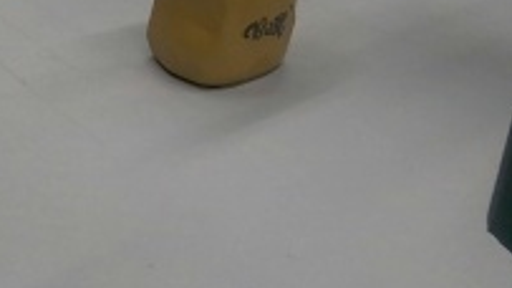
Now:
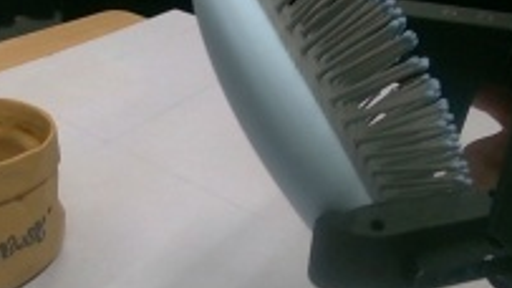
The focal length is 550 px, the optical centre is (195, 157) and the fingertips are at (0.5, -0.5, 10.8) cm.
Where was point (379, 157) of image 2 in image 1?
out of view
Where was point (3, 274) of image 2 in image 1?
[249, 55]
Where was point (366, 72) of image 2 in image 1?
out of view
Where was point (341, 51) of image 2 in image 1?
out of view
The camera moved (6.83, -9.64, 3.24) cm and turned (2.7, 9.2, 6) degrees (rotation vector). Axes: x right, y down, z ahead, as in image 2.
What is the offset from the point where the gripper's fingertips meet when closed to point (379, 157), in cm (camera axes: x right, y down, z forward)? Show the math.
Match in image 1: out of view, so can't triangulate
Depth by eye ~ 12.3 cm
Right of the camera = (x - centre x) * depth / focal length = (379 - 195) * 12.3 / 550 = 4.1 cm
Down from the camera = (y - centre y) * depth / focal length = (157 - 157) * 12.3 / 550 = 0.0 cm
Offset = (right, down, depth) - fingertips = (4.1, 0.0, 12.3) - (0.5, -0.5, 10.8) = (3.6, 0.5, 1.5) cm
Between the fingers? maybe
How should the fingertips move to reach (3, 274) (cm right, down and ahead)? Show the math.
Match in image 1: (249, 55)
Lens distortion: small
Without the rotation = (249, 55) rotated by (-2.7, -9.2, -6) degrees = (151, 81)
Parallax in y = 81 - 274 = -193 px
Pixels from centre = 81 - 157 = -76 px
Depth = (focal length * move down - pixels from centre * move ahead) / parallax = (550 * (-9.64) - (-76) * 3.24) / (-193) = (-5302 - (-246.24)) / (-193) = -5055.76 / (-193) = 26.2 cm
Right of the camera = (x - centre x) * depth / focal length = (3 - 195) * 26.2 / 550 = -9.1 cm
Down from the camera = (y - centre y) * depth / focal length = (274 - 157) * 26.2 / 550 = 5.6 cm
Offset = (right, down, depth) - fingertips = (-9.1, 5.6, 26.2) - (0.5, -0.5, 10.8) = (-9.6, 6.1, 15.4) cm
Between the fingers? no
